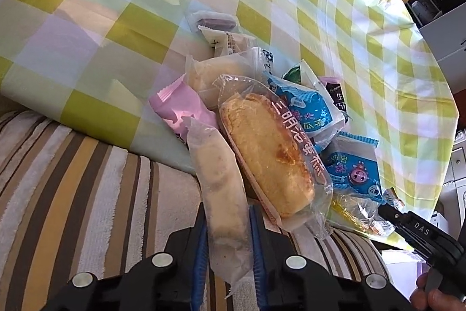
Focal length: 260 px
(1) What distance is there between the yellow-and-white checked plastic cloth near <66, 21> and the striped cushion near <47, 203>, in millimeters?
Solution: Around 154mm
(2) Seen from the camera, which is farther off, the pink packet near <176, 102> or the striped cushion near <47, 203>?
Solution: The pink packet
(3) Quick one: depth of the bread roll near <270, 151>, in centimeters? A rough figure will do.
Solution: Around 18cm
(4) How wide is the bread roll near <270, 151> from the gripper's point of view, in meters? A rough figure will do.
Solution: Around 0.04m
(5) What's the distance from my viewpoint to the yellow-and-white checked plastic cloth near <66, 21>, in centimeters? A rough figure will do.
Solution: Around 17cm
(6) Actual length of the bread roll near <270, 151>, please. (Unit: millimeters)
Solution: Around 94mm
